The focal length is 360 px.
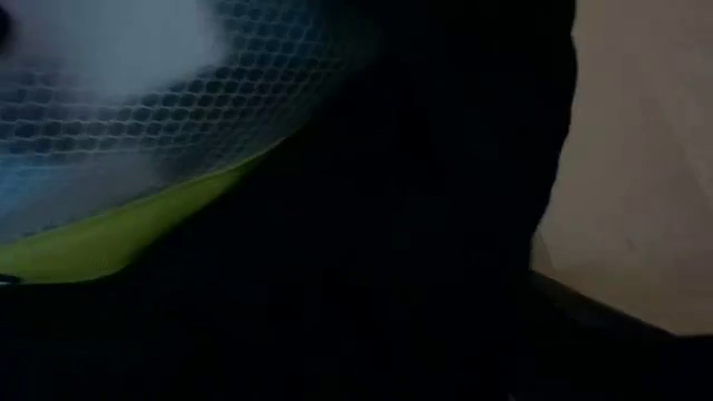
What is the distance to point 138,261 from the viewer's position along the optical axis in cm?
9.5

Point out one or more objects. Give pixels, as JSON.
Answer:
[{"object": "mesh", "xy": [134, 89]}]

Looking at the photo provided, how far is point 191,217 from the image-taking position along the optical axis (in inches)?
3.88
